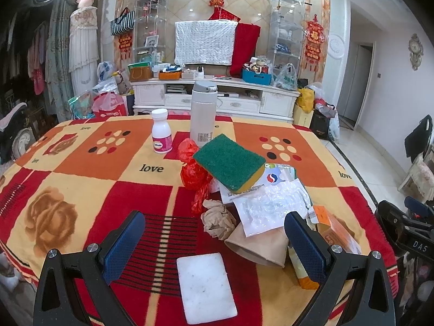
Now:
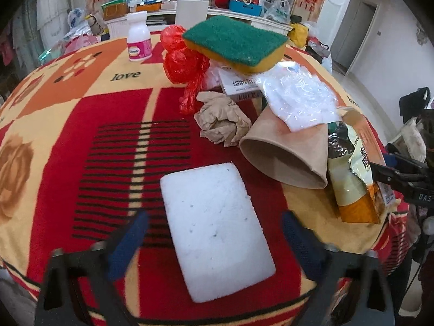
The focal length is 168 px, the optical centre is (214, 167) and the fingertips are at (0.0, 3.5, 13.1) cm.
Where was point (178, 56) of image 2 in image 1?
[190, 172]
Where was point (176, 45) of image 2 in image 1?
[189, 161]
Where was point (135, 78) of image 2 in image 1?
[159, 173]
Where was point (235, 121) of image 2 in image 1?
[224, 226]
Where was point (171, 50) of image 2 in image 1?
[185, 165]
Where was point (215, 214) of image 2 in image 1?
[204, 281]
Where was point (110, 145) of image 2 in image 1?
[142, 228]
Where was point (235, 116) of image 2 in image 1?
[223, 224]
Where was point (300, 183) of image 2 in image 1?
[268, 263]
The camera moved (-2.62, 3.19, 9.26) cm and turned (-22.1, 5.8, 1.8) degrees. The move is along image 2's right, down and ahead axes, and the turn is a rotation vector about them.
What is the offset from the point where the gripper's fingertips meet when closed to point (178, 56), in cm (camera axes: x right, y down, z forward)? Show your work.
Match in image 1: (190, 172)
Lens distortion: too large to triangulate
Depth ≈ 15.5 cm
Right of the camera ≈ -4.1 cm
Down from the camera ≈ -12.5 cm
From the fingertips = (right, down, depth) - fingertips = (-4.1, -12.5, 15.5) - (0.0, 3.5, 13.1) = (-4.1, -16.0, 2.4) cm
Between the fingers? no
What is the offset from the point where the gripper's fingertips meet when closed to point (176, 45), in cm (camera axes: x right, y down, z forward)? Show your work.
Match in image 1: (189, 161)
Lens distortion: too large to triangulate
Depth ≈ 15.5 cm
Right of the camera ≈ -4.5 cm
Down from the camera ≈ -14.3 cm
From the fingertips = (right, down, depth) - fingertips = (-4.5, -14.3, 15.5) - (0.0, 3.5, 13.1) = (-4.5, -17.8, 2.4) cm
Between the fingers? no
